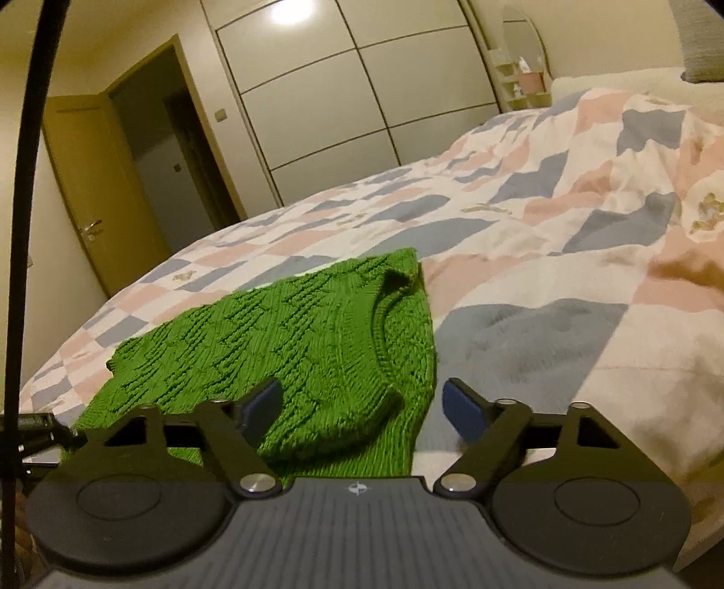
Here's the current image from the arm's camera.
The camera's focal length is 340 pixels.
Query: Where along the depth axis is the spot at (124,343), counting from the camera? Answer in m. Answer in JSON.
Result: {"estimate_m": 0.40}
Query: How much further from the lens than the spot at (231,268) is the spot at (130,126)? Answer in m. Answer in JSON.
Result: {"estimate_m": 2.10}
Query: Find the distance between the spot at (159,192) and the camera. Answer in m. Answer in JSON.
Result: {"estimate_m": 3.29}
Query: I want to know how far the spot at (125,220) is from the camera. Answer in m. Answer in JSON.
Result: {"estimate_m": 2.00}
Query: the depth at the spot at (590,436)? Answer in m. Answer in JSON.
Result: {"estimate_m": 0.07}
